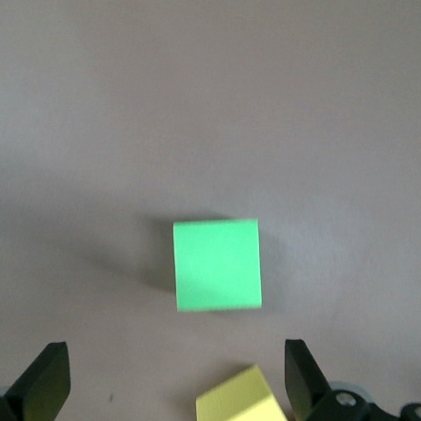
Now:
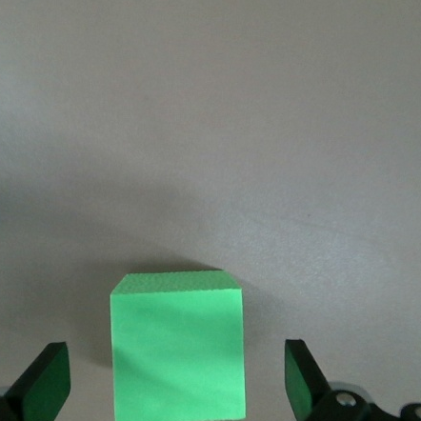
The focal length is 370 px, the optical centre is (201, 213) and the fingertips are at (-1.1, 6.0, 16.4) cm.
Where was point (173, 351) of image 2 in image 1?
[214, 262]
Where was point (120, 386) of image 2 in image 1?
[180, 285]
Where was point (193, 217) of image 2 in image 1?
[221, 184]
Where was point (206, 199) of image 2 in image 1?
[230, 171]
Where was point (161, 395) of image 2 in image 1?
[206, 291]
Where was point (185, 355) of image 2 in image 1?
[222, 265]
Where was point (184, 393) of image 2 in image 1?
[221, 290]
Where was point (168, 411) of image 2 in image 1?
[211, 301]
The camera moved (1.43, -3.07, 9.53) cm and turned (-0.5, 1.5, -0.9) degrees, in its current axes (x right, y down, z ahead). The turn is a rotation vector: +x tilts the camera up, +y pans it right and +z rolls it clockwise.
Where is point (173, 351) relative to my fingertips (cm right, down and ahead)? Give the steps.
Match in image 1: (214, 262)
Lens distortion: small
Without the rotation = (214, 262) rotated by (0.5, -1.5, 0.9) degrees = (204, 259)
Shift in y = 259 - 351 = -92 px
Pixels from centre = 259 - 213 = 46 px
Depth = (focal length * move down - pixels from centre * move ahead) / shift = (370 * (-3.07) - 46 * 9.53) / (-92) = (-1135.9 - 438.38) / (-92) = -1574.28 / (-92) = 17.1 cm
Right of the camera = (x - centre x) * depth / focal length = (173 - 201) * 17.1 / 370 = -1.3 cm
Down from the camera = (y - centre y) * depth / focal length = (351 - 213) * 17.1 / 370 = 6.4 cm
Offset = (right, down, depth) - fingertips = (-1.3, 6.4, 17.1) - (-1.1, 6.0, 16.4) = (-0.2, 0.4, 0.7) cm
Between the fingers? maybe
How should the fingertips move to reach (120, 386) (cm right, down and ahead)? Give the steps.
Match in image 1: (180, 285)
Lens distortion: small
Without the rotation = (180, 285) rotated by (0.5, -1.5, 0.9) degrees = (169, 281)
Shift in y = 281 - 386 = -105 px
Pixels from centre = 281 - 213 = 68 px
Depth = (focal length * move down - pixels from centre * move ahead) / shift = (370 * (-3.07) - 68 * 9.53) / (-105) = (-1135.9 - 648.04) / (-105) = -1783.94 / (-105) = 17.0 cm
Right of the camera = (x - centre x) * depth / focal length = (120 - 201) * 17.0 / 370 = -3.7 cm
Down from the camera = (y - centre y) * depth / focal length = (386 - 213) * 17.0 / 370 = 7.9 cm
Offset = (right, down, depth) - fingertips = (-3.7, 7.9, 17.0) - (-1.1, 6.0, 16.4) = (-2.6, 1.9, 0.6) cm
Between the fingers? no
